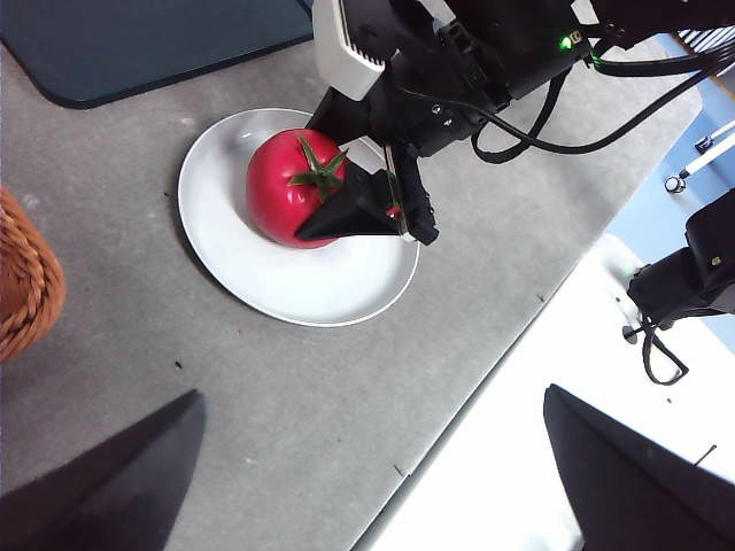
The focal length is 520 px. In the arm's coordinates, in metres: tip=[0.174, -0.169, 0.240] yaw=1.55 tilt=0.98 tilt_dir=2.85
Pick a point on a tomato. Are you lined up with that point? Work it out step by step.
Tomato: at (293, 189)
Where the gripper would land if lowered vertically: (232, 523)
Error right in the picture ≈ 0.002 m
Error up in the picture ≈ 0.195 m
Picture right, in the arm's axes = (cos(yaw), sin(yaw)) = (cos(1.55), sin(1.55)) = (0.021, 1.000)
Picture up, in the arm's axes = (-sin(yaw), cos(yaw)) = (-1.000, 0.021)
Move = error right × picture right + error up × picture up = 0.002 × (0.021, 1.000) + 0.195 × (-1.000, 0.021) = (-0.195, 0.006) m
Target = tip + move = (0.174, -0.169) + (-0.195, 0.006) = (-0.021, -0.163) m
Distance to move = √((-0.195)² + 0.006²) = 0.195 m
Lined up (within 0.02 m)? 0.195 ≥ 0.02, so no
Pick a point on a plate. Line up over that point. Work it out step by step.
Plate: at (288, 293)
Where the gripper would land if lowered vertically: (232, 523)
Error right in the picture ≈ 0.016 m
Error up in the picture ≈ 0.148 m
Picture right, in the arm's axes = (cos(yaw), sin(yaw)) = (cos(1.55), sin(1.55)) = (0.021, 1.000)
Picture up, in the arm's axes = (-sin(yaw), cos(yaw)) = (-1.000, 0.021)
Move = error right × picture right + error up × picture up = 0.016 × (0.021, 1.000) + 0.148 × (-1.000, 0.021) = (-0.148, 0.019) m
Target = tip + move = (0.174, -0.169) + (-0.148, 0.019) = (0.026, -0.150) m
Distance to move = √((-0.148)² + 0.019²) = 0.149 m
Lined up already (within 0.02 m)? 0.149 ≥ 0.02, so no
